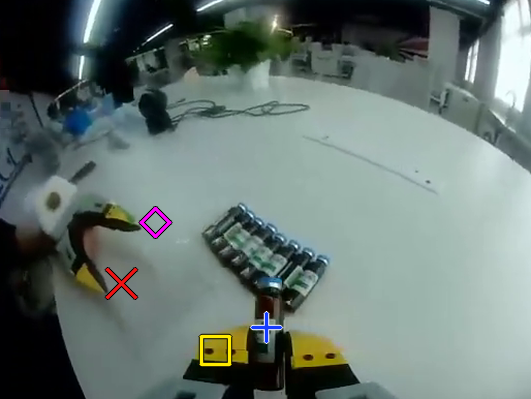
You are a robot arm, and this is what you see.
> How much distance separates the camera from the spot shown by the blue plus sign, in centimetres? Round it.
Around 10 cm
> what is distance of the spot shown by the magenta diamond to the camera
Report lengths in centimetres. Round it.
Around 30 cm
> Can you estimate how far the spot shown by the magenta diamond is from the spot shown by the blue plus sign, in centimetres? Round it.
Around 27 cm
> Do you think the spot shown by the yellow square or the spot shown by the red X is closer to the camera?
The spot shown by the yellow square
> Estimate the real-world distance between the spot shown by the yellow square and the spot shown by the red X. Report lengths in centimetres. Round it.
Around 23 cm
